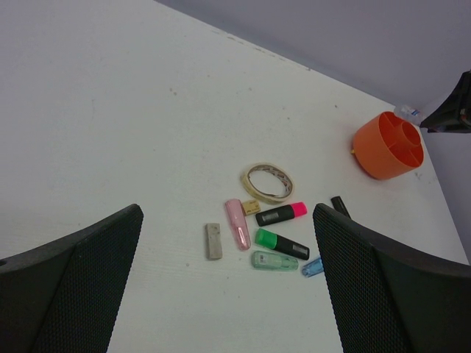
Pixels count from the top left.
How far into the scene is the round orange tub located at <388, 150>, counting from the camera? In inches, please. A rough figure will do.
24 inches.
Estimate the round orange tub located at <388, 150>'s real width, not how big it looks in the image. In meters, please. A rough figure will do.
0.14 meters.
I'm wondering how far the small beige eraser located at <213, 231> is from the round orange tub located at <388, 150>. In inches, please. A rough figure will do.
16 inches.
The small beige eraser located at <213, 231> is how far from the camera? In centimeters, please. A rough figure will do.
44 centimeters.
